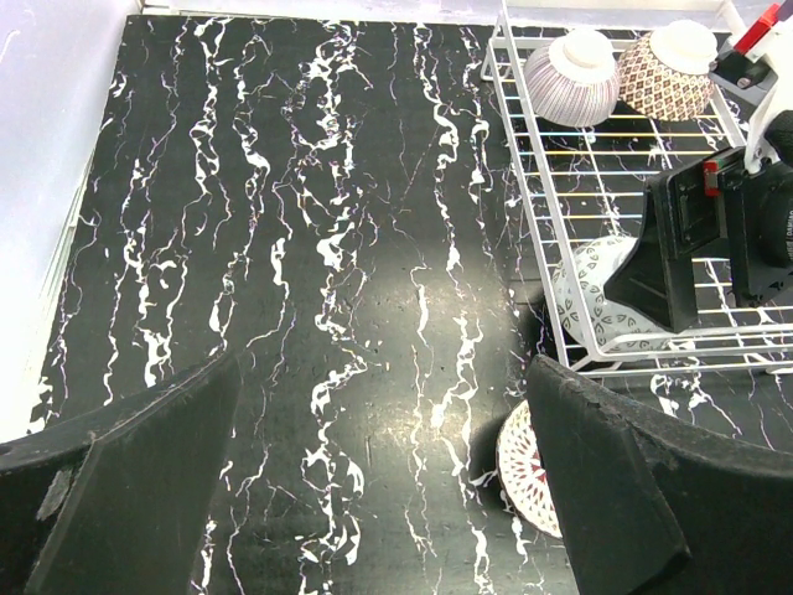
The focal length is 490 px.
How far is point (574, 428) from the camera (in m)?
0.114
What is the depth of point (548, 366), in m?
0.135
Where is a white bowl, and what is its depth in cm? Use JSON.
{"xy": [571, 74], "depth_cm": 49.6}
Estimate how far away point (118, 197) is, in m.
0.502
